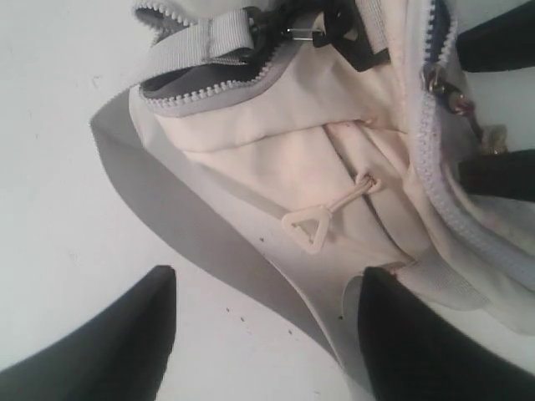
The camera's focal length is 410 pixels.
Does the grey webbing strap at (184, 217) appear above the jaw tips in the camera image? Yes
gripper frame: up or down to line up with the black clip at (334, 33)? Up
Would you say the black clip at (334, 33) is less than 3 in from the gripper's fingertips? No
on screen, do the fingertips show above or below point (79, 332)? Above
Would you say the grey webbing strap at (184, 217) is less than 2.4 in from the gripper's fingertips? No
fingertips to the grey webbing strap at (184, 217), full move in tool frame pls 2.1 in to the left, 1.5 in down, 5.1 in forward
